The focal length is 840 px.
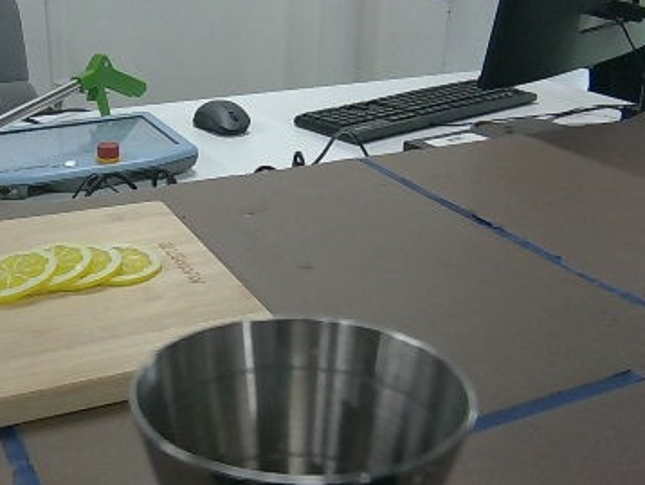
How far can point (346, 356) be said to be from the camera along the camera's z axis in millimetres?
164

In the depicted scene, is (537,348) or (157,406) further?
(537,348)

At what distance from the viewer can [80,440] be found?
39.3 cm

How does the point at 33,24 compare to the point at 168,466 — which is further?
the point at 33,24

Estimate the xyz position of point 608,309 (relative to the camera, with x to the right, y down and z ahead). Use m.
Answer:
(0.180, 0.042, 0.556)

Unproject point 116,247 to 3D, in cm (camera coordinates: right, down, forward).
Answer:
(-13.9, 0.4, 55.5)

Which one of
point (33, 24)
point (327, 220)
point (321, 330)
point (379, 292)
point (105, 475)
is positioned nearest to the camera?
point (321, 330)

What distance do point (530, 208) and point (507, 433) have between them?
1.099ft

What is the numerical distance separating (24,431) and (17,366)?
0.122 feet

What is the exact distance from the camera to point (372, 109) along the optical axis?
4.497 feet

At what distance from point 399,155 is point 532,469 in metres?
0.489

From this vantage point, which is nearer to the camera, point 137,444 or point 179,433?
point 179,433

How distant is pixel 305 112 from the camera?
1.363 metres

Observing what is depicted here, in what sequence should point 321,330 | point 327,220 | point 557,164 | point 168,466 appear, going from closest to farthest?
point 168,466 < point 321,330 < point 327,220 < point 557,164

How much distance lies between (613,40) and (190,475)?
1163 millimetres

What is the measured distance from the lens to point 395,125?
1.286 metres

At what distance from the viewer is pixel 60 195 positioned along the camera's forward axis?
99.6 cm

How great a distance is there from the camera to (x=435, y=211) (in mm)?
706

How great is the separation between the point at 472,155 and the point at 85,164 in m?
0.471

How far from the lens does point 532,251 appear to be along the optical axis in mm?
639

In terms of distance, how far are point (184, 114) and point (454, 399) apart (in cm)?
127.2

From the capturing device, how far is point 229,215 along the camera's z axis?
0.676 m

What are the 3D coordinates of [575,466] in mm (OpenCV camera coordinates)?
(116, 103, 403)
